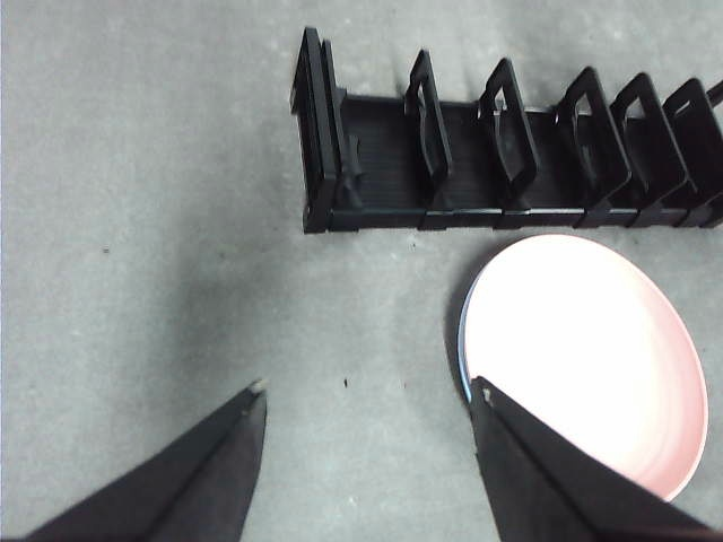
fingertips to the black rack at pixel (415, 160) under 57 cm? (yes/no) yes
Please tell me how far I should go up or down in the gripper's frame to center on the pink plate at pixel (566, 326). down: 11.5 cm
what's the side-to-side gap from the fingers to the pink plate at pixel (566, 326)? right: 15.7 cm
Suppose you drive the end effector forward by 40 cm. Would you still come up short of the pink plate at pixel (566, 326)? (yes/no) no
